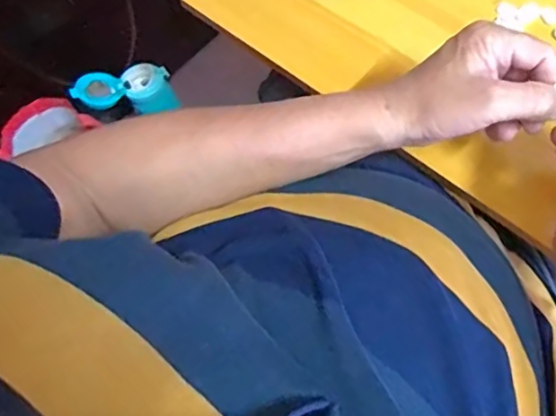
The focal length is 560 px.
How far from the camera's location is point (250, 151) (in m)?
0.378

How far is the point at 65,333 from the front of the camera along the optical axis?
21.8 centimetres

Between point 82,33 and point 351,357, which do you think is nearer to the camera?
point 351,357

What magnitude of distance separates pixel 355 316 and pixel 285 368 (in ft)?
0.168

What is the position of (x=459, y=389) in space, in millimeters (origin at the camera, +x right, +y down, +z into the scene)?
(87, 86, 271)

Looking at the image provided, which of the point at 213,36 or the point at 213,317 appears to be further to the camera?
the point at 213,36

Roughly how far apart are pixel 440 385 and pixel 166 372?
12.5 cm

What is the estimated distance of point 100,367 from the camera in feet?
0.693

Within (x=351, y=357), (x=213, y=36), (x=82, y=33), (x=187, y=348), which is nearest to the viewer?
(x=187, y=348)

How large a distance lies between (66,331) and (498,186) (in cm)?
31.8

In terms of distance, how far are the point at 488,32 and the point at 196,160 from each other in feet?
0.685

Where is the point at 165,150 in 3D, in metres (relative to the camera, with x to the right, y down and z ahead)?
(-0.070, -0.039, 0.379)

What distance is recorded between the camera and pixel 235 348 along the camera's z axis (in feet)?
0.796

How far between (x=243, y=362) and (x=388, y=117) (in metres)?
0.185

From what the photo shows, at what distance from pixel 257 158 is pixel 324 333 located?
15.0 cm

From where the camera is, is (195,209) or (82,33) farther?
(82,33)

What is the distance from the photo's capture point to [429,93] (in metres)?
0.339

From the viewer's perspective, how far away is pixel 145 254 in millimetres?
269

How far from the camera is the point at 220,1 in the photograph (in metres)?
0.522

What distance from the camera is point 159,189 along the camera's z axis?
38.0cm

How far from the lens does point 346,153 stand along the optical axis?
0.384m

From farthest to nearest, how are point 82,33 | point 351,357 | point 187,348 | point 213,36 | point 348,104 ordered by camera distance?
point 213,36 > point 82,33 > point 348,104 > point 351,357 > point 187,348

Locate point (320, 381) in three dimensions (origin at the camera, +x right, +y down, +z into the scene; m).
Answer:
(0.019, 0.070, 0.243)
